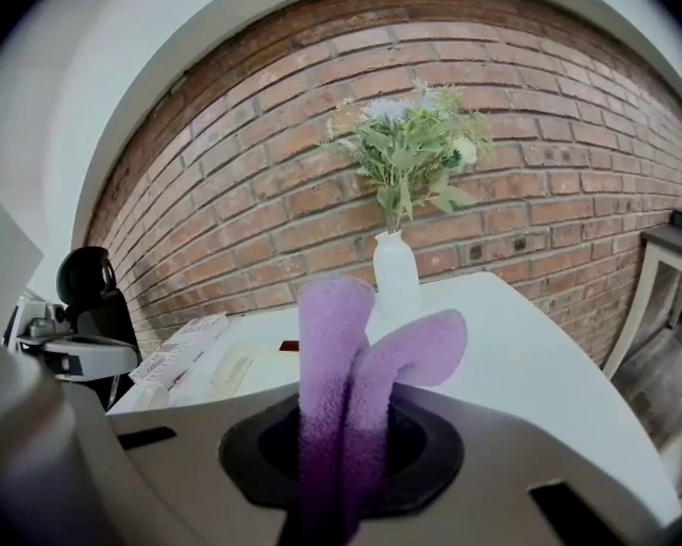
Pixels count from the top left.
What's the range from the camera to the spot at pixel (348, 437)? Reply in plain English.
Around 6 cm.
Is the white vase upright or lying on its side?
Upright
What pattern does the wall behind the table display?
Rows of reddish-brown bricks
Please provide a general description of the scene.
A white table stands before a curved-looking brick wall, with a white vase of flowers and greenery on it and some flat items to the left. Two soft purple gripper fingers extend from a dark opening in the foreground. A black chair is visible at the left, and the wide-angle lens bends the edges of the view.
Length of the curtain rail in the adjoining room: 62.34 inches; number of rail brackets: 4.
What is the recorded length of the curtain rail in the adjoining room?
The curtain rail is recorded as 62.34 inches long.
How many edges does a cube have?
Twelve edges
Is the separation between the point at (339, 367) and the camera under 13 cm? Reply YES or NO.
YES.
